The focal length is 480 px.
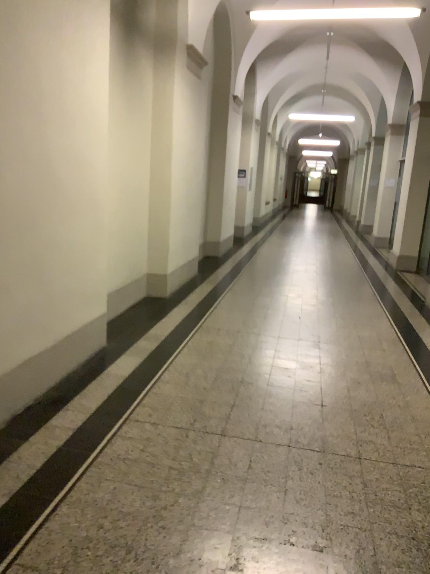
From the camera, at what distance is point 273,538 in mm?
2080

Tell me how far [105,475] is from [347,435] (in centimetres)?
149

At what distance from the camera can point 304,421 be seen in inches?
123

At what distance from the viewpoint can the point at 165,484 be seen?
94.3 inches

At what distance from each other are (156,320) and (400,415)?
2586mm

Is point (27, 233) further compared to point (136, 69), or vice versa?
point (136, 69)

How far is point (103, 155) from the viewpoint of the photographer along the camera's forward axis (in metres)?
3.92

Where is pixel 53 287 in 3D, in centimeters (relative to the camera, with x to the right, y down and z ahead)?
(-109, 4, 325)

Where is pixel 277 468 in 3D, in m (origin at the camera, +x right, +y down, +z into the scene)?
(0.34, 1.02, 2.59)

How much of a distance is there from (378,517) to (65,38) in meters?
3.29

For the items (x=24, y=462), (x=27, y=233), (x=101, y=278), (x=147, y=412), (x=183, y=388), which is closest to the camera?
(x=24, y=462)

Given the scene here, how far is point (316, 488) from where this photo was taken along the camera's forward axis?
8.02 ft

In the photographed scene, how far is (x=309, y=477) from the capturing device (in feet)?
8.31

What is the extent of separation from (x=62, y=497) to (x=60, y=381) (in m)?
1.30

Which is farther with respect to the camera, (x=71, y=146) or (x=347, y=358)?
(x=347, y=358)

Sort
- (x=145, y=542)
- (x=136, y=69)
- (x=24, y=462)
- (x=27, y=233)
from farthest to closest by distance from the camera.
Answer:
(x=136, y=69) → (x=27, y=233) → (x=24, y=462) → (x=145, y=542)

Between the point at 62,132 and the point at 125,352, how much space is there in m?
1.90

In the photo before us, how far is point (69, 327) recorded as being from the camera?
11.7 feet

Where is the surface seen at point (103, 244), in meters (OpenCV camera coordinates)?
(-0.98, -0.32, 4.24)

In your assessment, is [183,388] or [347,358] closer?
[183,388]

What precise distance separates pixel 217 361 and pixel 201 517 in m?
1.93

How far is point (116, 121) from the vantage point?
461cm

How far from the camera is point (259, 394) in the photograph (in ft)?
11.4
